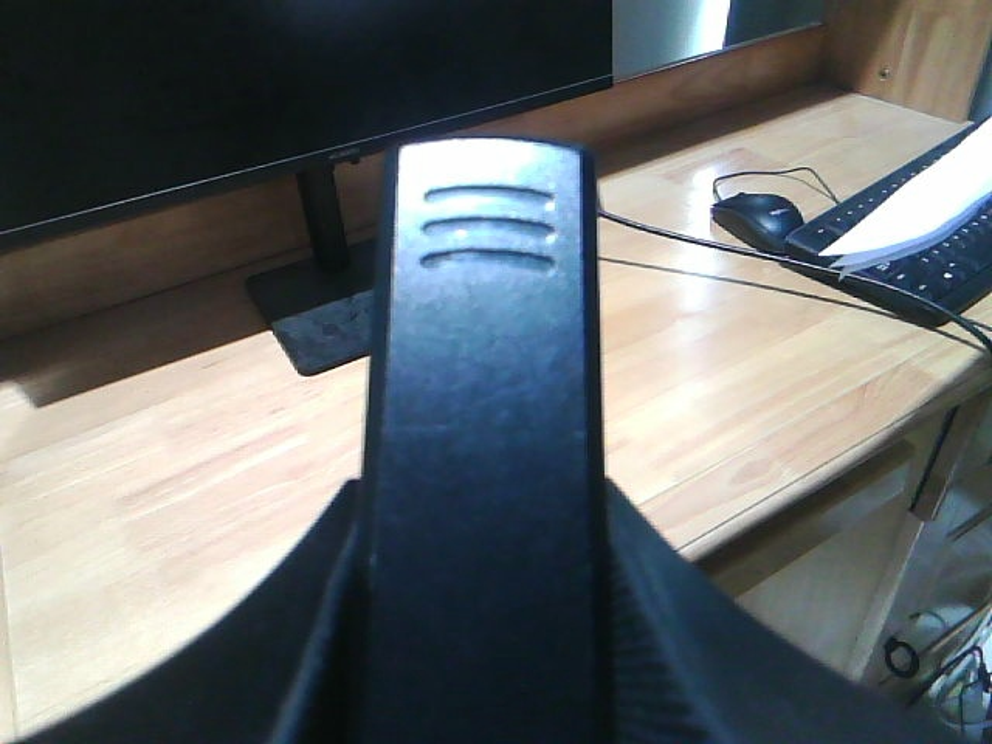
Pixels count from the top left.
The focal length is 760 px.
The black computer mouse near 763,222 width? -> 56 mm
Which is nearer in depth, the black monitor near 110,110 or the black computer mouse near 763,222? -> the black monitor
